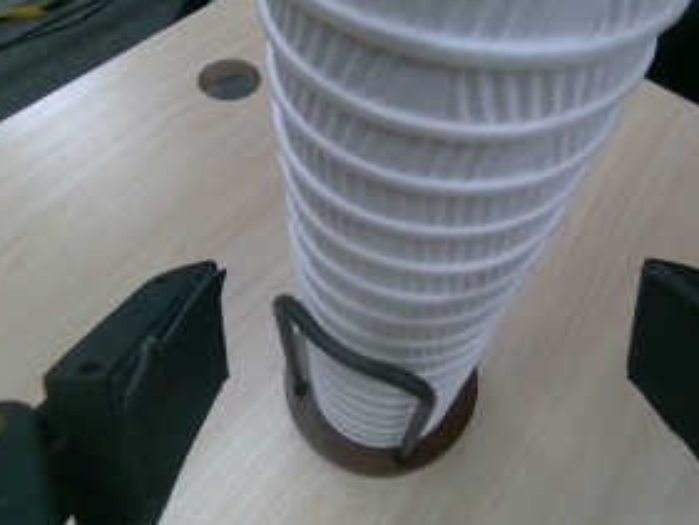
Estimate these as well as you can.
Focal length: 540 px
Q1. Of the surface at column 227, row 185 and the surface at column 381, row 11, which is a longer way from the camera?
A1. surface at column 227, row 185

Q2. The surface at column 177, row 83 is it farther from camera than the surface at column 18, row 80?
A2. no

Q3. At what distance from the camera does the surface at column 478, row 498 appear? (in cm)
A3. 28.0

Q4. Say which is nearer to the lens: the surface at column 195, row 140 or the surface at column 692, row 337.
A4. surface at column 692, row 337

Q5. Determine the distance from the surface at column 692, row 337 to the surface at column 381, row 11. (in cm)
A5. 6.9

